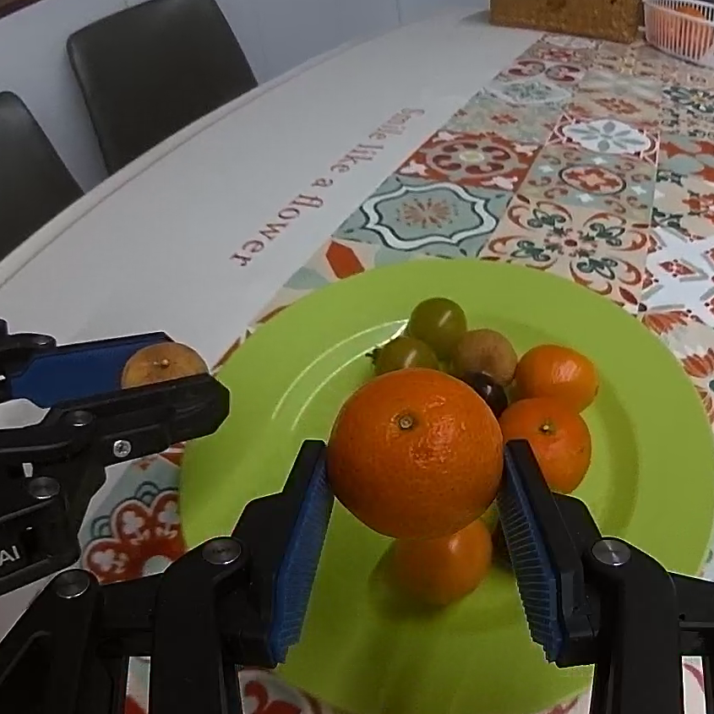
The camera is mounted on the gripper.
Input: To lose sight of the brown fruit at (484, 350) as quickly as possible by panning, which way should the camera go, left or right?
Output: Left.
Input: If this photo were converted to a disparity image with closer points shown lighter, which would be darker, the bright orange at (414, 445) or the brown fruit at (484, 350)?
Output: The brown fruit.
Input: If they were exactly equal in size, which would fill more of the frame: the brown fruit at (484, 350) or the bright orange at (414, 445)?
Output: The bright orange.
